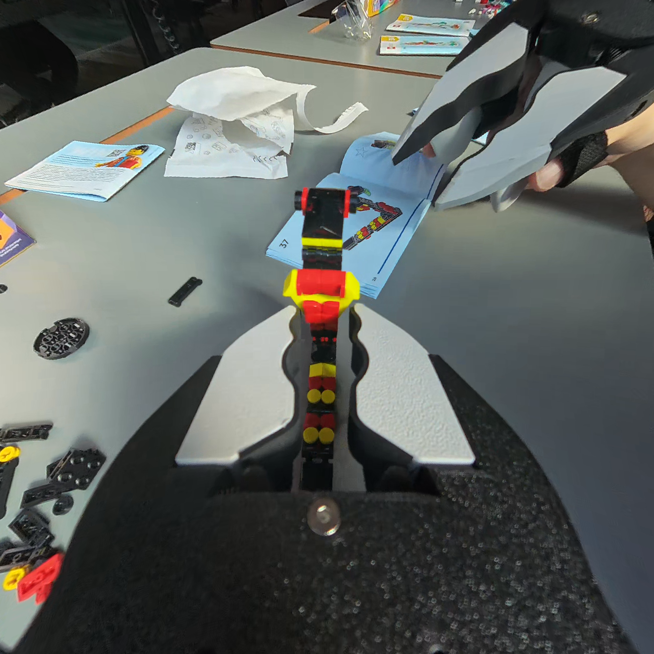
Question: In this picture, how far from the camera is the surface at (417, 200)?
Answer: about 25.5 centimeters

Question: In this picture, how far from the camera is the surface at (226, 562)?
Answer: about 4.4 centimeters

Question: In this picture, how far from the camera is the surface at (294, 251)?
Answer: about 23.2 centimeters

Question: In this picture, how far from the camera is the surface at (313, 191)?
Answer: about 12.7 centimeters

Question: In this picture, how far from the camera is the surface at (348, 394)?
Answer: about 16.9 centimeters

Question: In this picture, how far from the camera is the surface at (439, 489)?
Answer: about 5.7 centimeters

